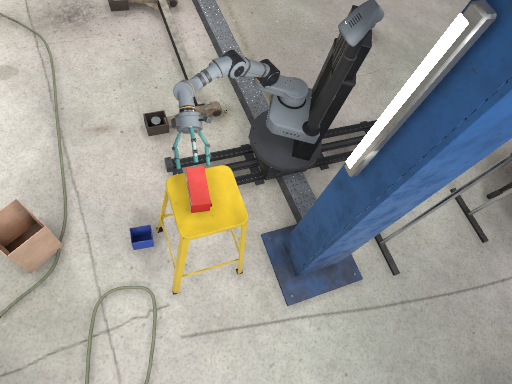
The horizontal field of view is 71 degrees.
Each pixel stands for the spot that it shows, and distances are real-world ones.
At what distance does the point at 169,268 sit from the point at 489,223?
82.89 inches

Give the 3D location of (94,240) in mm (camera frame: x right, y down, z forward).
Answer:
(-848, 255, 1882)

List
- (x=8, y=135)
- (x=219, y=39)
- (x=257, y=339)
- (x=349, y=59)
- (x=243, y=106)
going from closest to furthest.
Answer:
1. (x=349, y=59)
2. (x=257, y=339)
3. (x=8, y=135)
4. (x=243, y=106)
5. (x=219, y=39)

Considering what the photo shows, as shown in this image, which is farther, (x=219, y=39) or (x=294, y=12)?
(x=294, y=12)

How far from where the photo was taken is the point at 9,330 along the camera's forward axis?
163.0 centimetres

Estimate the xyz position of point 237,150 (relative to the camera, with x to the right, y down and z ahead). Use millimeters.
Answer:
(-116, -261, 2256)

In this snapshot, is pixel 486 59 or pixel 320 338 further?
pixel 320 338

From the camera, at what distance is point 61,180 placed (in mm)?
1996

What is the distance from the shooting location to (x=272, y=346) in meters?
1.808

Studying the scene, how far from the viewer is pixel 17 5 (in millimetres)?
2512

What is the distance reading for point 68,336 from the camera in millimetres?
1663

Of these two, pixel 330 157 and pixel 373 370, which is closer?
pixel 373 370

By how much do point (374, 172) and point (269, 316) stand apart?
107.1cm

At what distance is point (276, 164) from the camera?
2010 mm

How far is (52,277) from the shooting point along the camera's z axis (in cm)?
176.4

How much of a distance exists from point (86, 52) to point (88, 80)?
0.251 m

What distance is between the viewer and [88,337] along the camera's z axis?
65.54 inches

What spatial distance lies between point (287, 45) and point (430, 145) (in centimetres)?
221.5

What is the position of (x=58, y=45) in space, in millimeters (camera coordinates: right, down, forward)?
(-1333, -989, 2420)

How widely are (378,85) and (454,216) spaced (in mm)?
1153

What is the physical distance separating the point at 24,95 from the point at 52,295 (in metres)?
1.265

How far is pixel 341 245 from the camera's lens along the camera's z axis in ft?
5.181

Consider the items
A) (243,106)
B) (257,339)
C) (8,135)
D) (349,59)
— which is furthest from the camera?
(243,106)
